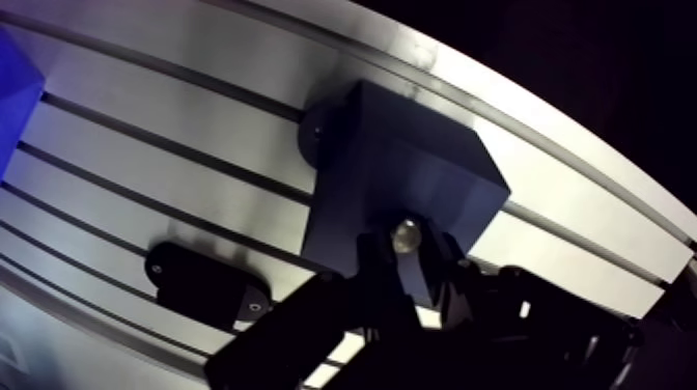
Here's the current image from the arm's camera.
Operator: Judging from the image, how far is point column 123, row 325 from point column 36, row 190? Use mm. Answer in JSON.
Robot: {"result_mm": 156}
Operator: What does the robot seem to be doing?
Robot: Gripping a small metallic knob
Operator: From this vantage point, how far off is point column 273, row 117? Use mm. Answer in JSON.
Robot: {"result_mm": 232}
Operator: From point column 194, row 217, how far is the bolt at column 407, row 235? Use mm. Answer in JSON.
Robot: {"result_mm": 169}
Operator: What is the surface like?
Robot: It is a light, silvery surface with long parallel dark grooves.
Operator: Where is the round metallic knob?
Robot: It is between the gripper's fingers, in front of the dark blue box.
